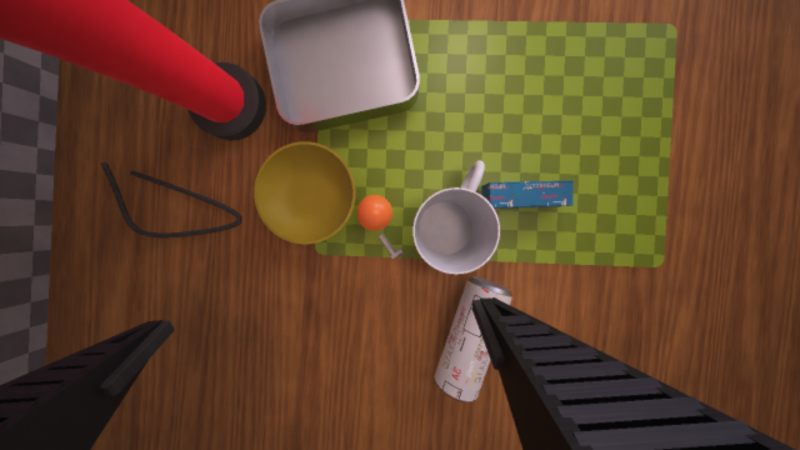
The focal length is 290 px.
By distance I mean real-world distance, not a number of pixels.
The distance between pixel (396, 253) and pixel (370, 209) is 70 millimeters.
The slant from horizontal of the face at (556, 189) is 0 deg.
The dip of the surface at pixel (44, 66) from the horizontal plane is 90 deg.
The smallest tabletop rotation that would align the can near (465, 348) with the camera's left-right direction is 72 deg.
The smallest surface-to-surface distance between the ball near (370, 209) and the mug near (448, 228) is 30 millimeters.
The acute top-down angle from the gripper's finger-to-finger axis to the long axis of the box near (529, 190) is 3 deg.
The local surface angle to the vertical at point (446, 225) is 90 deg.
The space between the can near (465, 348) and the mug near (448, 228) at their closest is 27 millimeters.
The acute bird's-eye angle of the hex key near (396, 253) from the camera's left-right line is 55 deg.
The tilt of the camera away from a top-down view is 2 deg.
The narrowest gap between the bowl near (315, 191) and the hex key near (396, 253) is 45 millimeters.
